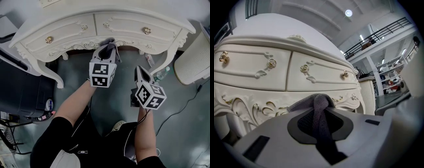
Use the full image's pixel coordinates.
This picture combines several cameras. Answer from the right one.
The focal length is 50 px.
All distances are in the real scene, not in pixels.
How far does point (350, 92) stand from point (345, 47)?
17.537 ft

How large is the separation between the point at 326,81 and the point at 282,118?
0.140 meters

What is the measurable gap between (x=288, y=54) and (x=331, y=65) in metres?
0.158

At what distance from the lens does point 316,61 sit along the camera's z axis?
0.159 metres

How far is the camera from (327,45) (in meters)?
1.129

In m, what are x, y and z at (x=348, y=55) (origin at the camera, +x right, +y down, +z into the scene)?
(2.359, -2.165, 3.273)

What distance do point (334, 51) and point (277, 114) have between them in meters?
1.597

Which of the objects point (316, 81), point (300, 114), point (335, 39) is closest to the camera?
point (300, 114)

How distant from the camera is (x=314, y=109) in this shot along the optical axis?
94 mm

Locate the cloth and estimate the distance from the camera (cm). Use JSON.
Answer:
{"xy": [318, 102], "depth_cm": 9.8}

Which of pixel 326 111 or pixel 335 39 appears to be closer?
pixel 326 111

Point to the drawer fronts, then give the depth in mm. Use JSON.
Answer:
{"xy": [312, 70], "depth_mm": 141}

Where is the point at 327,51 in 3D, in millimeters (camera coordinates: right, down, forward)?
(33, -119, 171)

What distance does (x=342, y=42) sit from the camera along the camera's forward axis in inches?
142.67

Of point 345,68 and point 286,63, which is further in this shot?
point 345,68

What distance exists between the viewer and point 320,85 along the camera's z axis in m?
0.140

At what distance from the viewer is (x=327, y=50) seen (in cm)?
103.6

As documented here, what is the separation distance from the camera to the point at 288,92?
0.094 metres

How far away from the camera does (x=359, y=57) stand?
247.3cm
